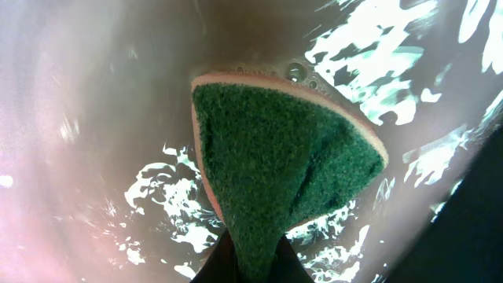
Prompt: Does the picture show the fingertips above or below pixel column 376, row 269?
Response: The fingertips appear above pixel column 376, row 269 in the picture.

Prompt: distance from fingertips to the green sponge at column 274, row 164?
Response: 1.3 inches from the fingertips.

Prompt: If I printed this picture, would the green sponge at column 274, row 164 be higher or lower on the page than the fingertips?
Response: In the picture, the green sponge at column 274, row 164 appears higher than the fingertips.

